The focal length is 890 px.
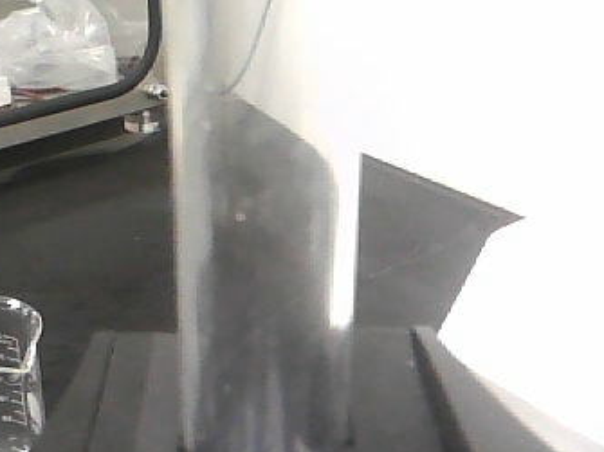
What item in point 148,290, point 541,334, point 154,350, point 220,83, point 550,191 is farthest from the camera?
point 550,191

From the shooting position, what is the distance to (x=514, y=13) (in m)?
0.775

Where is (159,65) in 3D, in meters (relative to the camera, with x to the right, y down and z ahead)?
(-0.163, -0.184, 0.998)

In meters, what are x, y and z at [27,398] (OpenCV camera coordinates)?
(-0.145, 0.092, 0.474)

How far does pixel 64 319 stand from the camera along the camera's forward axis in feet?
2.289

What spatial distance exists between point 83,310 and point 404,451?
65.0cm

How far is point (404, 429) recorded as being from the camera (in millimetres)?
94

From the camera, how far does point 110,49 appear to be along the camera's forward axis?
957mm

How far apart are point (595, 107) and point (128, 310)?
1.366 ft

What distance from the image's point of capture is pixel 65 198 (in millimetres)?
905

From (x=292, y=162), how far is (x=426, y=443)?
31 millimetres

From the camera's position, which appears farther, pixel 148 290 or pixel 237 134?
pixel 148 290

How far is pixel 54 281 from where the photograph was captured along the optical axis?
75.1 cm

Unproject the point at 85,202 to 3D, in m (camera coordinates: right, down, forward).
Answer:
(-0.220, -0.024, 0.897)

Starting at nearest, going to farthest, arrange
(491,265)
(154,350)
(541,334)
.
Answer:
(154,350)
(491,265)
(541,334)

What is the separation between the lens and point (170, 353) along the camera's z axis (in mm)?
106

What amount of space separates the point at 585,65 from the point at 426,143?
0.653ft

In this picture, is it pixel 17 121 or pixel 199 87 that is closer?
pixel 199 87

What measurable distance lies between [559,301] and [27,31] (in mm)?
596

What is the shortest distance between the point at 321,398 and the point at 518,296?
0.487 metres

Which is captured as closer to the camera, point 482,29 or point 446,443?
point 446,443

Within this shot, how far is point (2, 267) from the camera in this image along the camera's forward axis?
77.1 cm

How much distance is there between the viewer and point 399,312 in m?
0.715
